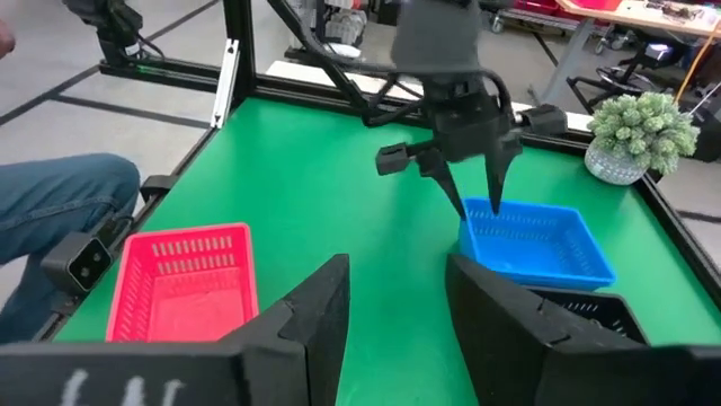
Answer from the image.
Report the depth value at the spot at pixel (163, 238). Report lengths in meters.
0.36

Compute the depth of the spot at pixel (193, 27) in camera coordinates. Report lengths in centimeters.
323

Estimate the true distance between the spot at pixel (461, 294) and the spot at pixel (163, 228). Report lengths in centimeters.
43

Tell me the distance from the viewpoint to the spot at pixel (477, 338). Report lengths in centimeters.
8

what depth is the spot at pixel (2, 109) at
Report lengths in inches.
80

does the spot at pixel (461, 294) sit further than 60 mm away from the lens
yes

